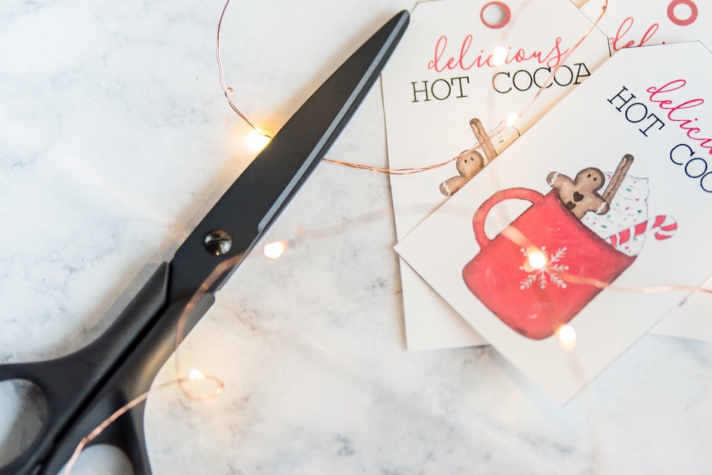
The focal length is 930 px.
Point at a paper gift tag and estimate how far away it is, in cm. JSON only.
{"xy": [608, 227], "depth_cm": 30.6}
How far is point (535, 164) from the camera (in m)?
0.312
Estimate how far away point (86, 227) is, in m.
0.305
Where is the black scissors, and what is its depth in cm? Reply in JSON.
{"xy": [156, 321], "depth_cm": 28.0}
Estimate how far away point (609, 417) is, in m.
0.302
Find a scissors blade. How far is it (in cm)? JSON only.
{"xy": [280, 167], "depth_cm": 28.7}
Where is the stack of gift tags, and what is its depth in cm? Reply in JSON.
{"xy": [583, 173], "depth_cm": 31.0}
